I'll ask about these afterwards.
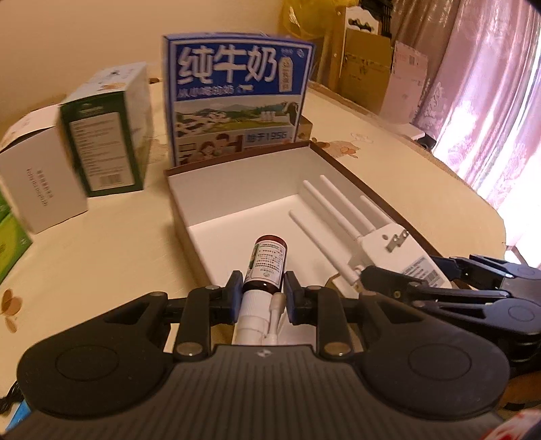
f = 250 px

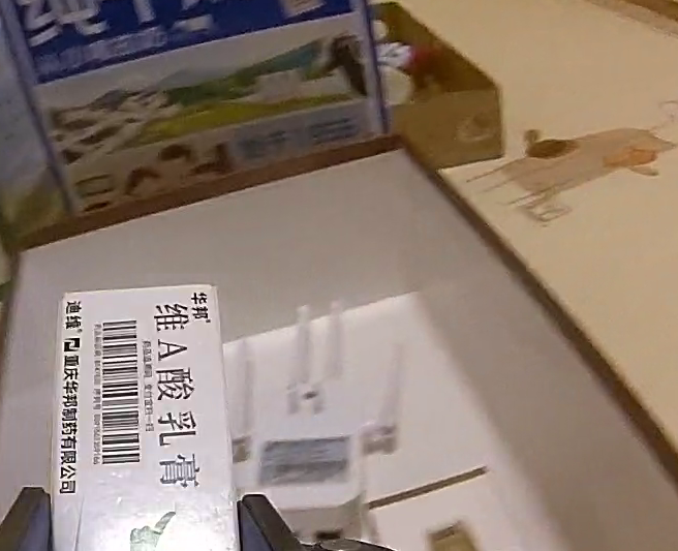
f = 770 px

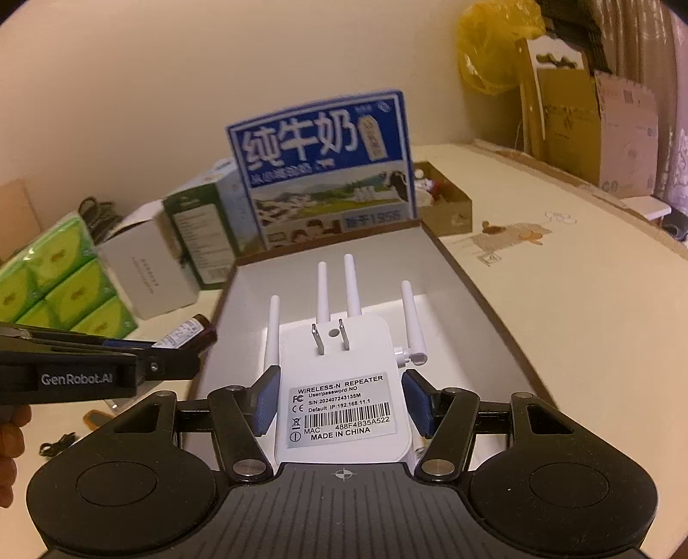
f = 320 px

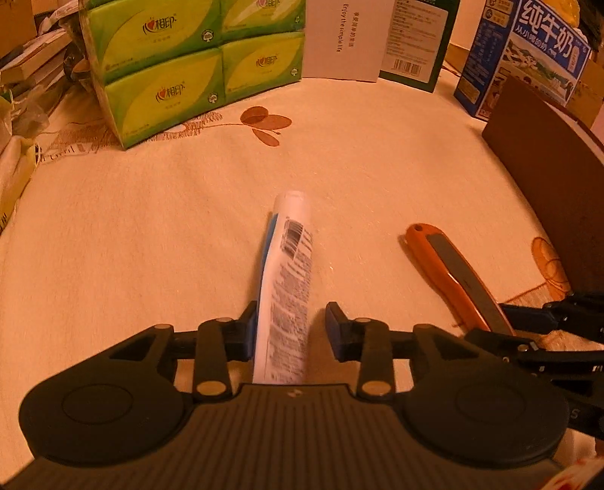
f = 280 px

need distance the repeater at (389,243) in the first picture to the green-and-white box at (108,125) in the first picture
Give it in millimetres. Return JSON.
{"answer_mm": 422}
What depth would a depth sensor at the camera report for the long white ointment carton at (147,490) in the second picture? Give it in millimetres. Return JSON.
{"answer_mm": 128}
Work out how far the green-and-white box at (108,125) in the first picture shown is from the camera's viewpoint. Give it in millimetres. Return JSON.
{"answer_mm": 339}
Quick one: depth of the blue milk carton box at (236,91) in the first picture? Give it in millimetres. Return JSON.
{"answer_mm": 339}
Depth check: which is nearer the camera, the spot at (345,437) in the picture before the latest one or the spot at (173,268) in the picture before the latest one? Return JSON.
{"answer": "spot at (345,437) in the picture before the latest one"}
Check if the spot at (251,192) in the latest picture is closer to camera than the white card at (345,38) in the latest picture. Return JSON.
{"answer": true}
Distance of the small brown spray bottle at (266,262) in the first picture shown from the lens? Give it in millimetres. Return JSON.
{"answer_mm": 150}
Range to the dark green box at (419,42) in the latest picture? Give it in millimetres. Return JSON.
{"answer_mm": 353}
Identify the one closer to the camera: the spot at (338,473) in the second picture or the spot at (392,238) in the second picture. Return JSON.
{"answer": "spot at (338,473) in the second picture"}
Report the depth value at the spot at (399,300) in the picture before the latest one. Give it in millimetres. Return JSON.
{"answer_mm": 448}
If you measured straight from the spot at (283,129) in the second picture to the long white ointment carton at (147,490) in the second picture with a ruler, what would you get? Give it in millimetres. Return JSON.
{"answer_mm": 392}
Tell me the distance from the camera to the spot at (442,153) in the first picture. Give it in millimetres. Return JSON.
{"answer_mm": 1339}
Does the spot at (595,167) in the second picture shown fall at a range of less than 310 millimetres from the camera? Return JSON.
{"answer": false}
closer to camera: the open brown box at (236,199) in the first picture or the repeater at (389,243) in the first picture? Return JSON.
{"answer": "repeater"}
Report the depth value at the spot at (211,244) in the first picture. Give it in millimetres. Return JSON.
{"answer_mm": 377}
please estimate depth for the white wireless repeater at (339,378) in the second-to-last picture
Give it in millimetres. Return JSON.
{"answer_mm": 125}
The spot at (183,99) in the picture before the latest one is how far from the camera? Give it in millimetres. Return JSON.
{"answer_mm": 896}
